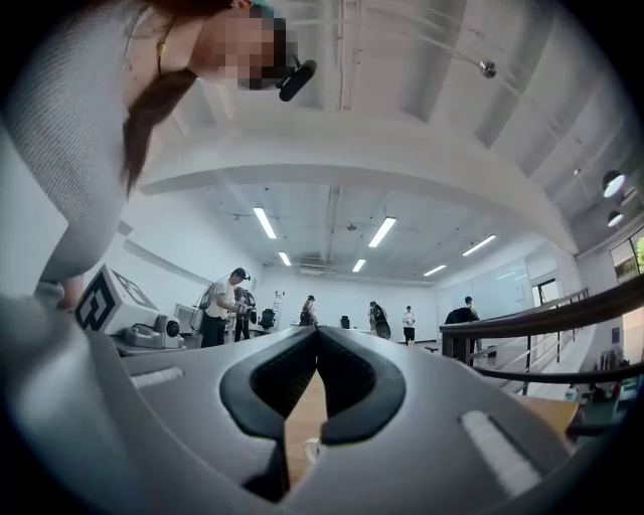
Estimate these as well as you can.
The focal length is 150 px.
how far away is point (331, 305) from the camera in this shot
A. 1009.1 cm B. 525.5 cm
B
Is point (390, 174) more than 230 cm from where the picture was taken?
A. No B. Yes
A
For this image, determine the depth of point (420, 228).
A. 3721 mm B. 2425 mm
A
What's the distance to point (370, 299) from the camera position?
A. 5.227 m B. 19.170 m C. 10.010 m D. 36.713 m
A
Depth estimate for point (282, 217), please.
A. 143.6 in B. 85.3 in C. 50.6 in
A
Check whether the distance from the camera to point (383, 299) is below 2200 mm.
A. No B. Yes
A
